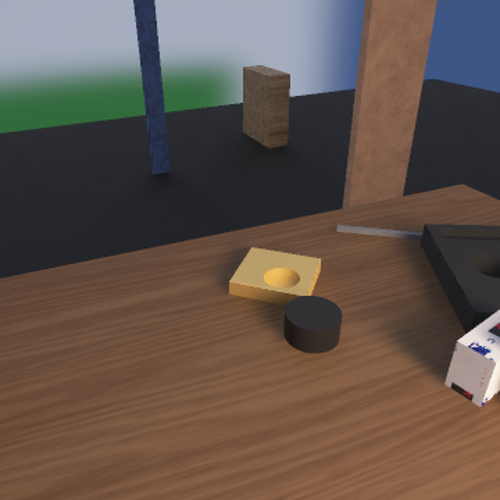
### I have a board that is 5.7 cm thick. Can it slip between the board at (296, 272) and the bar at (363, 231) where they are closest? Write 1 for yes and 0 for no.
1

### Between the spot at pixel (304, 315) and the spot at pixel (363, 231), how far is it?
around 26.4 cm

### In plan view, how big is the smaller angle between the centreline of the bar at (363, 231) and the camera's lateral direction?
around 13 degrees

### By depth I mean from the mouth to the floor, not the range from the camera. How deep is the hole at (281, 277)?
around 1.1 cm

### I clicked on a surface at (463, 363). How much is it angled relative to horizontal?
around 90 degrees

